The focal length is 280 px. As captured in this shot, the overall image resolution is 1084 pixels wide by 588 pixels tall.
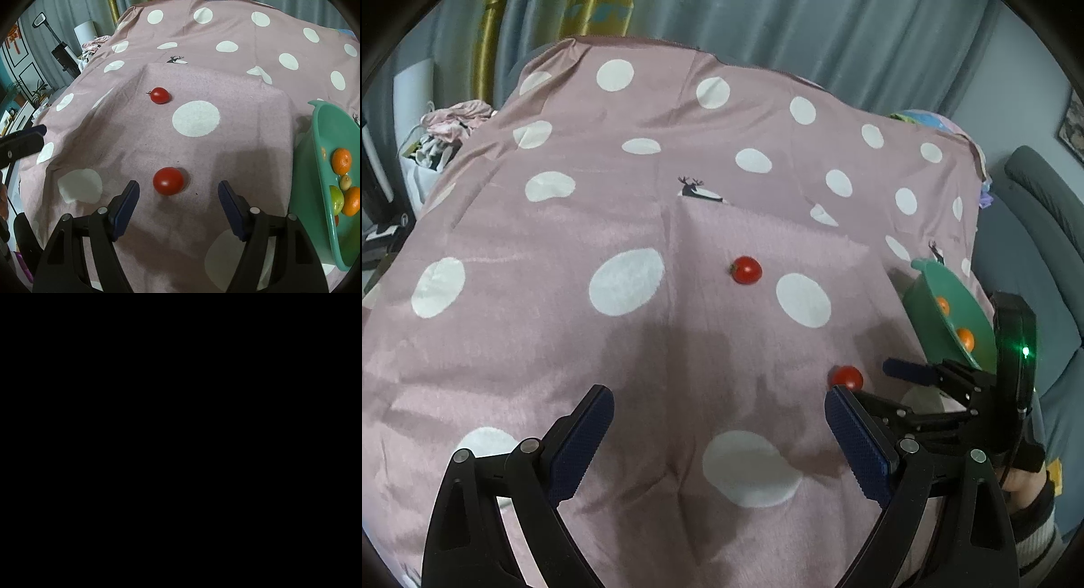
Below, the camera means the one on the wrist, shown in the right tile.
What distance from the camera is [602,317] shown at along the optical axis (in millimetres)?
200

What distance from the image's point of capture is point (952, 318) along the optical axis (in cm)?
34.7

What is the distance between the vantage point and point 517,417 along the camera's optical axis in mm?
138

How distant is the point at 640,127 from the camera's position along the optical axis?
0.418 m

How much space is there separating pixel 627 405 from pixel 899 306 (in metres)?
0.314

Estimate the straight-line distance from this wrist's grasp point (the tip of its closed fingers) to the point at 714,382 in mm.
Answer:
78

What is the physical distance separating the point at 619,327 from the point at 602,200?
0.599 ft

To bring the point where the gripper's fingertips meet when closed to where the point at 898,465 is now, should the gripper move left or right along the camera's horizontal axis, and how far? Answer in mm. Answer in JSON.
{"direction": "right", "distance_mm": 52}

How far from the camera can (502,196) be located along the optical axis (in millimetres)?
242

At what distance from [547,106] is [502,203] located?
0.835 ft

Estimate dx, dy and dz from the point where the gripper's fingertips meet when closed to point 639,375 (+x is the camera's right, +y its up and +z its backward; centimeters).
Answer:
(-5.2, -0.8, -3.8)

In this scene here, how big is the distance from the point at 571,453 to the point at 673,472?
0.267 ft

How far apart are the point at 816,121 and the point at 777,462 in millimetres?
630

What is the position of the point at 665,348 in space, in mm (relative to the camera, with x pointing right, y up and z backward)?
(-36, -26, -179)

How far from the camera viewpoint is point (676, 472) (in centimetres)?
13.6

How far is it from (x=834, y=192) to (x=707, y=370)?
48.0cm

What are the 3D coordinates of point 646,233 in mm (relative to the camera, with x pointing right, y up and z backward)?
(-69, 71, -251)

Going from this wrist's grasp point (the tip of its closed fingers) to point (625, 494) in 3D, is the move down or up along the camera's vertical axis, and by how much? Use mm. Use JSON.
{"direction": "down", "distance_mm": 64}

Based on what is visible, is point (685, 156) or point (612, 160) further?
point (685, 156)

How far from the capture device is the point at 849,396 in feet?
0.319

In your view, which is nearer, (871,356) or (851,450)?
(851,450)

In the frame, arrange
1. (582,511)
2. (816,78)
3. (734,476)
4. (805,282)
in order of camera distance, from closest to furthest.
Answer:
(582,511) → (734,476) → (805,282) → (816,78)

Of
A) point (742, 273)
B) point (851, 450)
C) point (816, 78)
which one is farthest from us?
point (816, 78)

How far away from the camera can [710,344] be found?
0.736 feet

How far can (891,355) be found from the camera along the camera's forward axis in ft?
0.848

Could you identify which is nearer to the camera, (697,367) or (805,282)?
(697,367)

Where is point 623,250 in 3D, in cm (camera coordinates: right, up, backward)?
(-9.0, 5.4, -24.4)
